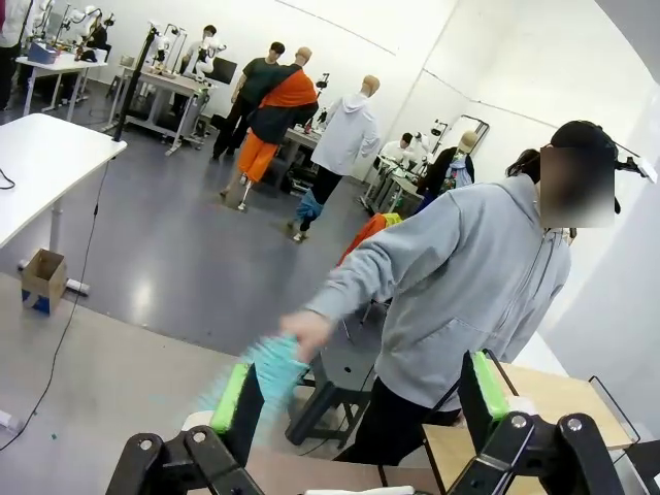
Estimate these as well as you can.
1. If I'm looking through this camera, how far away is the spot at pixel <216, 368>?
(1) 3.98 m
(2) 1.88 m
(2)
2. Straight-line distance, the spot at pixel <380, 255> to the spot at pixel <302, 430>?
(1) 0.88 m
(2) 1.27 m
(2)
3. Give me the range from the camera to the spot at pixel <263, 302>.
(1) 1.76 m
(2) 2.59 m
(2)
